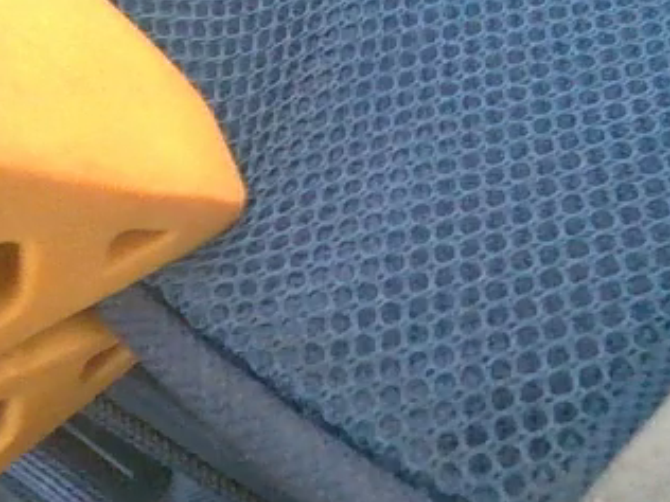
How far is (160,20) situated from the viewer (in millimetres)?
89

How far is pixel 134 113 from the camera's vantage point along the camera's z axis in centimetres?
6.2

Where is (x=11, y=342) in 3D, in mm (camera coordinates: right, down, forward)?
(-23, 7, 61)

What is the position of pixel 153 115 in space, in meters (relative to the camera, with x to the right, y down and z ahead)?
(-0.014, -0.011, 0.065)

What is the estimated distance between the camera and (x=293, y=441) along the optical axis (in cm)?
6.4

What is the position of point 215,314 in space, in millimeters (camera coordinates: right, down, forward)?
(-10, 5, 72)

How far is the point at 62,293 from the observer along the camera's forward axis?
0.06 m

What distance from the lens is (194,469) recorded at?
0.09m

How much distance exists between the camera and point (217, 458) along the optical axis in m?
0.09

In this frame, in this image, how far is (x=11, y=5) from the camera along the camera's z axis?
2.13 inches

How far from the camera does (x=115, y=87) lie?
62 mm

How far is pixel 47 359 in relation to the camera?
66 millimetres
